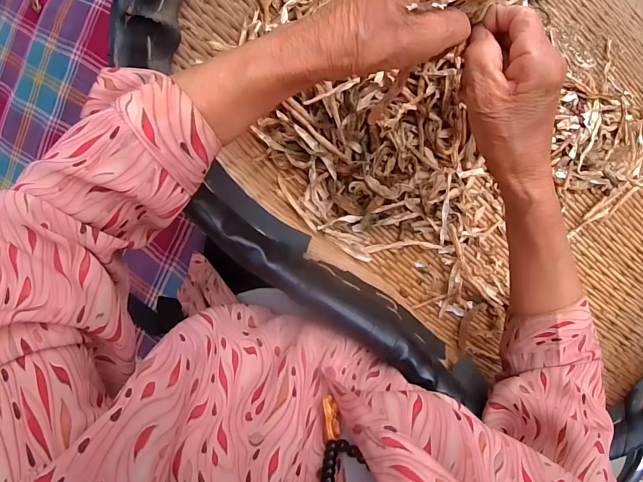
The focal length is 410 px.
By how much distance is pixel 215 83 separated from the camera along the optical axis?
18.7cm

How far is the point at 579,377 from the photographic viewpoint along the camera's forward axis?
0.849 ft

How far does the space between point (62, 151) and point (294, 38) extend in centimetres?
13.6

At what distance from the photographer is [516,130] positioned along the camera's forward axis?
0.208m

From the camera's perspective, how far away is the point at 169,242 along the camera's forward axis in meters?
0.528

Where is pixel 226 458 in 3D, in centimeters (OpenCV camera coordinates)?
(-5.2, 11.5, 18.8)

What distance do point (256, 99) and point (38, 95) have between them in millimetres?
479

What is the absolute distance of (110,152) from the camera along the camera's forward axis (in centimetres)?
18.1

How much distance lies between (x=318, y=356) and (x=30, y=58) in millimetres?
563

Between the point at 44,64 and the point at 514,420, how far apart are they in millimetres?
677

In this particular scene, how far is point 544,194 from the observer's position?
9.04 inches

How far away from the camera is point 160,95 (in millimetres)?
183

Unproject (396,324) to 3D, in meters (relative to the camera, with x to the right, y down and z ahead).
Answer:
(0.053, 0.061, 0.287)

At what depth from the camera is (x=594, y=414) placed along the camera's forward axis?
237mm

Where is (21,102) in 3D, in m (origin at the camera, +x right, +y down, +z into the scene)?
(-0.456, -0.181, 0.459)

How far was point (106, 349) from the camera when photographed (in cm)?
20.8

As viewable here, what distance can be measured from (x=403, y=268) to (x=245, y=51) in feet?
0.933

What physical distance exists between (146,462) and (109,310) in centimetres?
8.1
